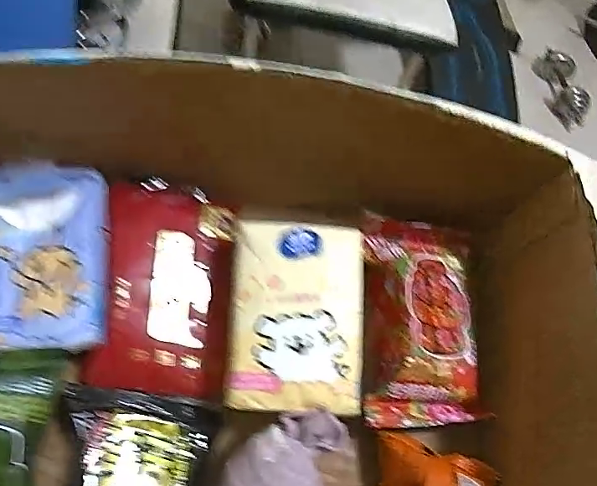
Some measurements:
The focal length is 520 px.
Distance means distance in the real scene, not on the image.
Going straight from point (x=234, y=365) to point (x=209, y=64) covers 0.14 metres.
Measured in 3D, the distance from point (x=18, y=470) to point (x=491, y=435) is 0.26 metres.
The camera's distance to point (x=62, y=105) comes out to 0.23 metres.
